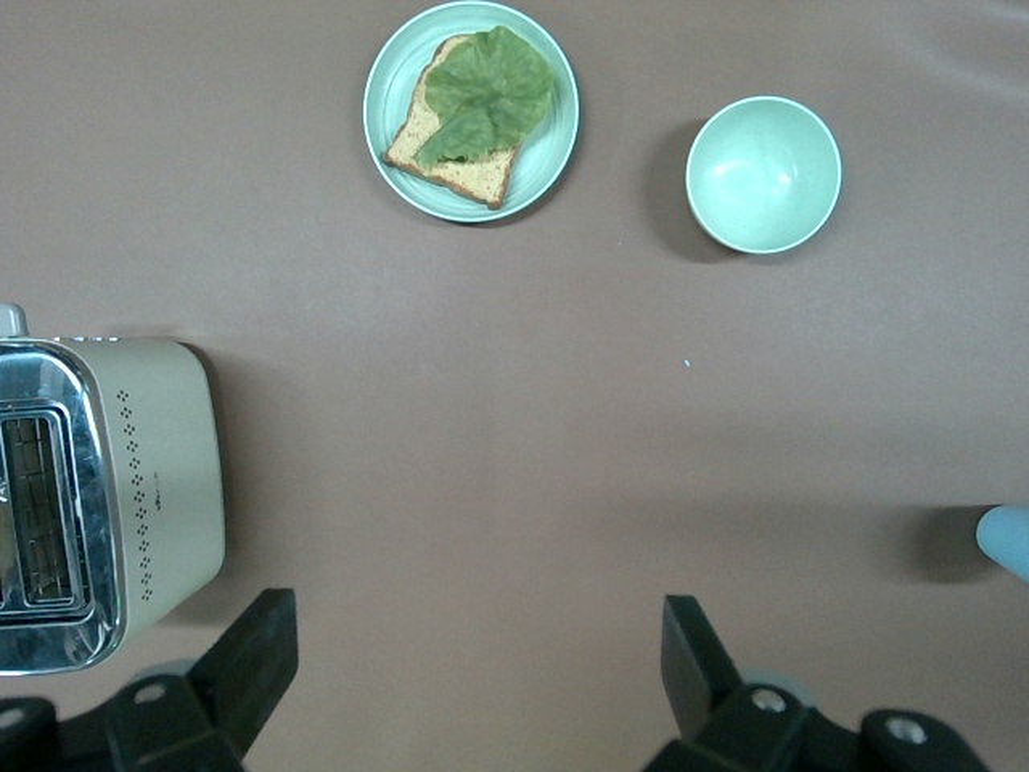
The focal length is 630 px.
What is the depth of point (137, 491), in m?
0.49
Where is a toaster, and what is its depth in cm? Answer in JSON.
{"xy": [113, 510], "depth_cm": 46.0}
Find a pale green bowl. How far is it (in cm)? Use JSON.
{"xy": [762, 164], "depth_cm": 57.9}
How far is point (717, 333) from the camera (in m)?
0.61
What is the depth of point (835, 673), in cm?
63.1
